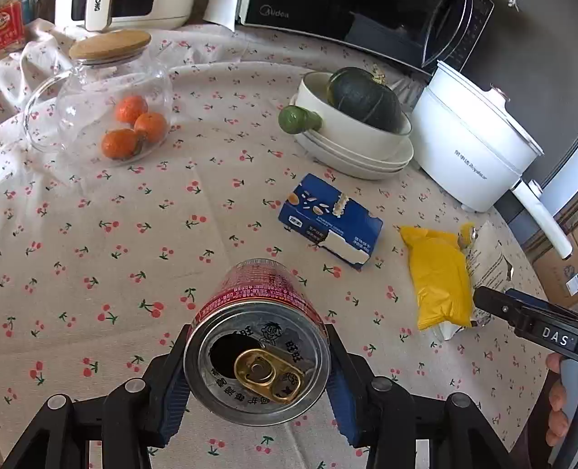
the surface at [452, 376] depth (cm):
21
farther one between the surface at [277, 253] and the surface at [162, 456]:
surface at [277, 253]
the surface at [435, 147] vs the surface at [50, 165] farther:
surface at [435, 147]
estimated depth of the surface at [225, 29] (cm):
32
estimated 3D distance, the surface at [225, 29] to the surface at [435, 147] (cm):
35
dist the surface at [387, 56] to the surface at [452, 376] (cm):
47
the surface at [277, 253] → the surface at [162, 456] length (cm):
18
sensor-to-surface at [387, 56] distance (cm):
39
